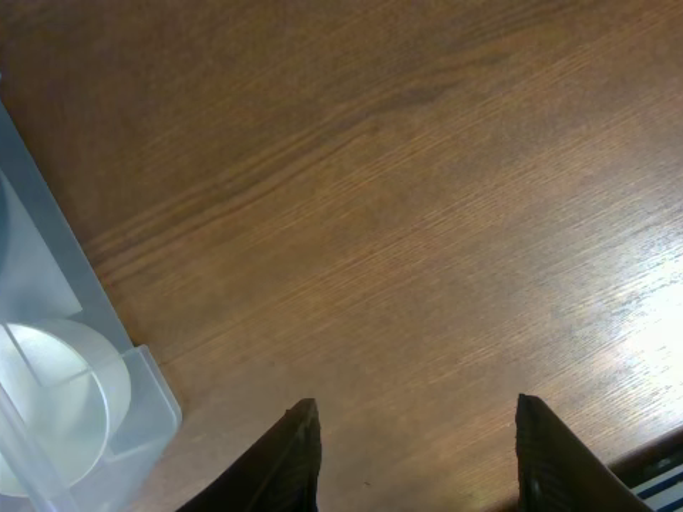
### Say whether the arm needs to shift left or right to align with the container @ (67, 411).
Left

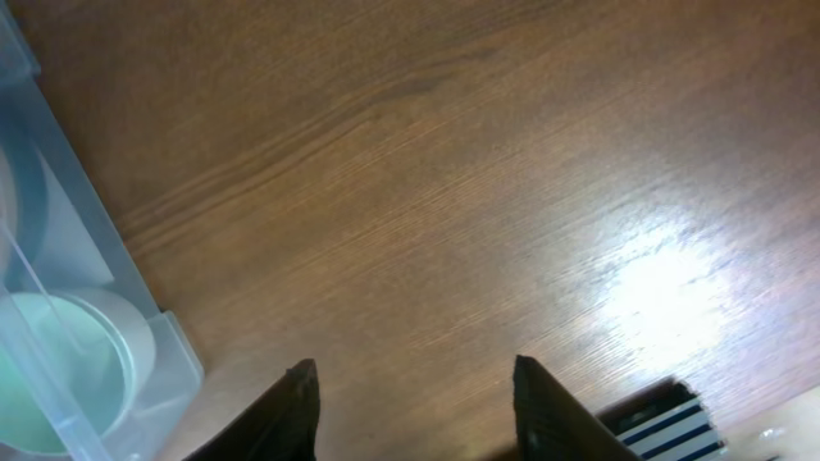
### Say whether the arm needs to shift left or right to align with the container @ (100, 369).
Left

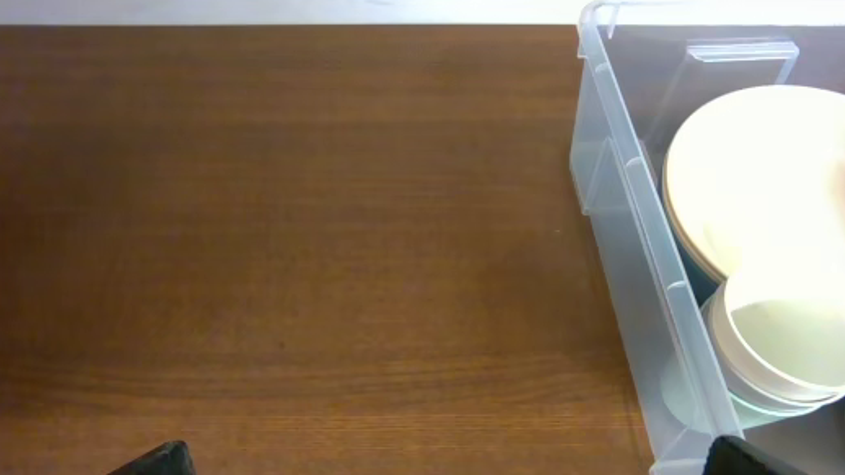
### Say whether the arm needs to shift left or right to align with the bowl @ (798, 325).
Right

